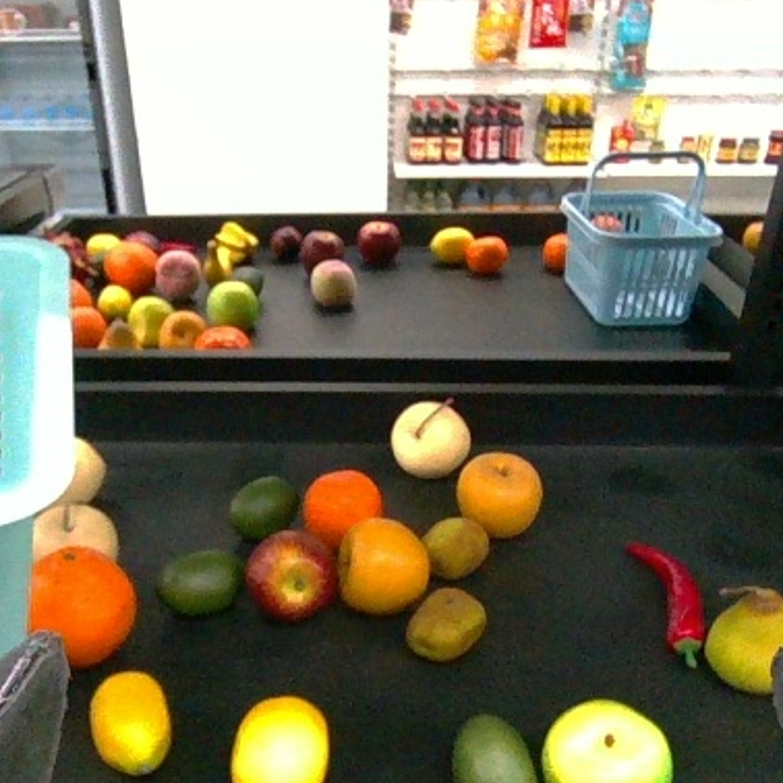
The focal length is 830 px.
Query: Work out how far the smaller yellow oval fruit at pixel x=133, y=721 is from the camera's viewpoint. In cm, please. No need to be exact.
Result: Estimated at 58 centimetres.
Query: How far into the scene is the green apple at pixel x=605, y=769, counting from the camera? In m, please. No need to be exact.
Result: 0.54 metres, roughly.
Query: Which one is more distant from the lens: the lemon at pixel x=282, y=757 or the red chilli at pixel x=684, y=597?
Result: The red chilli is the farther one.
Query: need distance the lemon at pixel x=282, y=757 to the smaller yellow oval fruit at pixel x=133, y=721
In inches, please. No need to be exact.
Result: Roughly 4 inches in a straight line.
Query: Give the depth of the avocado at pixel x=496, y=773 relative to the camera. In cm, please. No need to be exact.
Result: That's 55 centimetres.
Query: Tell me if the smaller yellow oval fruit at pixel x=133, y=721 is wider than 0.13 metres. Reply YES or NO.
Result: NO
